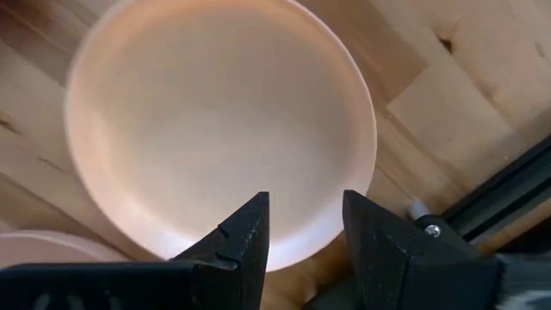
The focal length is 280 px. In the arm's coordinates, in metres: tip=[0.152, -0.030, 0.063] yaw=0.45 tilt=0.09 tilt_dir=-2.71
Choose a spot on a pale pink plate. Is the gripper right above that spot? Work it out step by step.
Pale pink plate: pixel (219, 129)
Spot straight below the gripper: (308, 139)
Offset right in the image ≈ -0.059 m
Offset up in the image ≈ 0.006 m
Image right, in the arm's axes = (cos(yaw), sin(yaw)) = (cos(0.45), sin(0.45)) = (0.900, 0.435)
Image up, in the arm's axes = (-sin(yaw), cos(yaw)) = (-0.435, 0.900)
Move = offset right × image right + offset up × image up = -0.059 × (0.900, 0.435) + 0.006 × (-0.435, 0.900) = (-0.056, -0.020) m
New position = tip + move = (0.152, -0.030) + (-0.056, -0.020) = (0.096, -0.050) m
Distance to move = √((-0.056)² + (-0.020)²) = 0.059 m
Lined up (within 0.02 m)? 0.059 ≥ 0.02, so no
